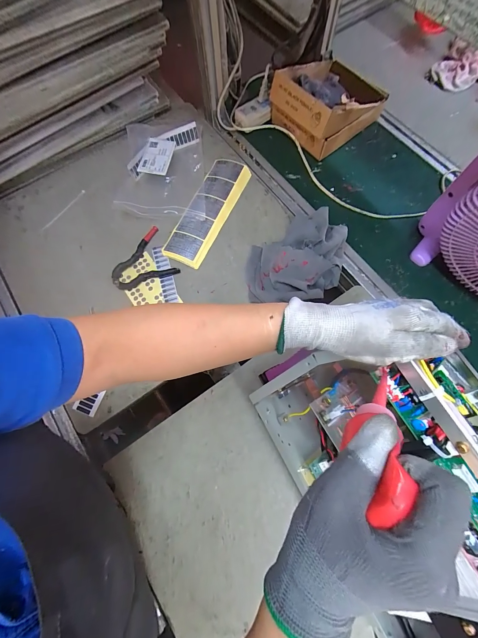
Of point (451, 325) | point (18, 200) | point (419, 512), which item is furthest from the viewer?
point (18, 200)

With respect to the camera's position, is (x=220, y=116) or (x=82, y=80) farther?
(x=220, y=116)

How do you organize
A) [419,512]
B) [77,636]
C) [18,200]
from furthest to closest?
[18,200], [77,636], [419,512]

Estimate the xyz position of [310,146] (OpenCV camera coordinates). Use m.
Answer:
(0.170, -0.411, 0.652)

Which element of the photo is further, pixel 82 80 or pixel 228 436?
pixel 82 80

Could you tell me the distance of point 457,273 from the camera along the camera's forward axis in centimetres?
51.5

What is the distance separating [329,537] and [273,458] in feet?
1.111

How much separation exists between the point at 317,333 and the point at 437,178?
2.226 feet

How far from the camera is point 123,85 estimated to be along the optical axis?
2.035 feet

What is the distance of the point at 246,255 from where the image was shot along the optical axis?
579 millimetres

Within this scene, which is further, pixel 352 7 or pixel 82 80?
pixel 352 7

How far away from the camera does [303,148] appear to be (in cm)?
66.9

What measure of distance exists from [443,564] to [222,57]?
0.878m

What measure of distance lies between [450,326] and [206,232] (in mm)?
471

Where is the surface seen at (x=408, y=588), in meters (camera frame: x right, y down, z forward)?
(0.078, 0.123, 0.125)

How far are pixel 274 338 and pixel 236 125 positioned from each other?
662 mm

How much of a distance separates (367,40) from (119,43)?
89.9cm

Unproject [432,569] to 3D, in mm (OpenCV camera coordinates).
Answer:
(87, 113, 123)

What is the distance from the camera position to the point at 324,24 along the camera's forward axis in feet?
2.295

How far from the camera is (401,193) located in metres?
0.639

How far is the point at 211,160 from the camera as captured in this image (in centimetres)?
64.8

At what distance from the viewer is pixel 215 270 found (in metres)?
0.577

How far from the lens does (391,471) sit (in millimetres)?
152
